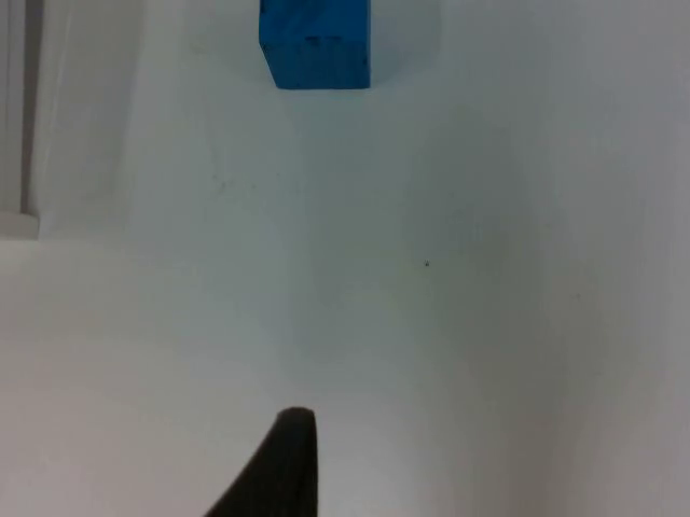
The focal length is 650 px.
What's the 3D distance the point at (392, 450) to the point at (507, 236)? ~12.0 cm
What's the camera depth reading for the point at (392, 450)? 31.7 cm from the camera.
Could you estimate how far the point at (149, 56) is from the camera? 36.0 cm or so.
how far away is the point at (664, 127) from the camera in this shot It's about 33.3 cm away.
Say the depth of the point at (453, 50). It's 34.8 cm away.
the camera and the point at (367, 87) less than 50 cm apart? Yes.
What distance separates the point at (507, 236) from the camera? I'd say 33.0 cm.
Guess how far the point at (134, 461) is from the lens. Its depth is about 32.6 cm.
